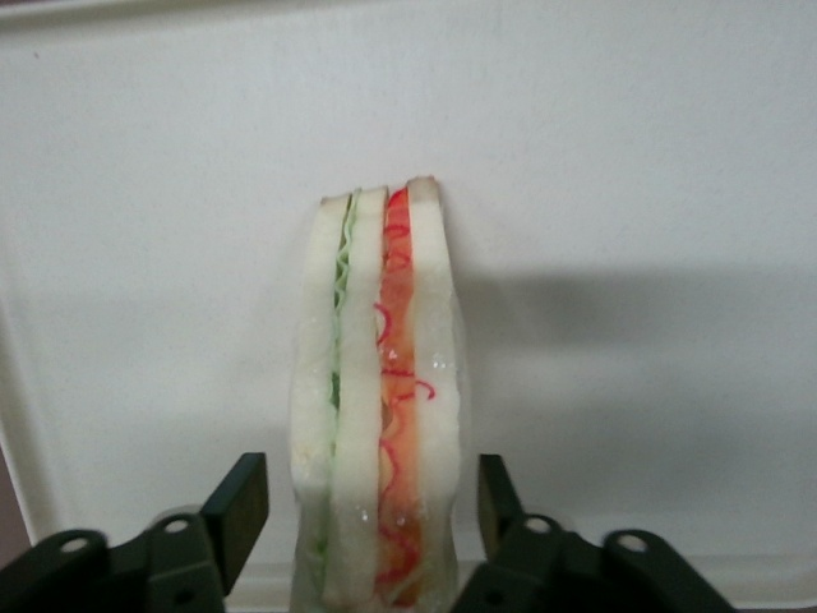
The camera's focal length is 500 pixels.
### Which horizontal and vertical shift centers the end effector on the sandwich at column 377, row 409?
To aim the arm at the sandwich at column 377, row 409, jog it 0.003 metres to the right and 0.031 metres up.

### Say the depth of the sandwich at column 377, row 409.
From where the picture was taken, the sandwich at column 377, row 409 is about 0.133 metres away.

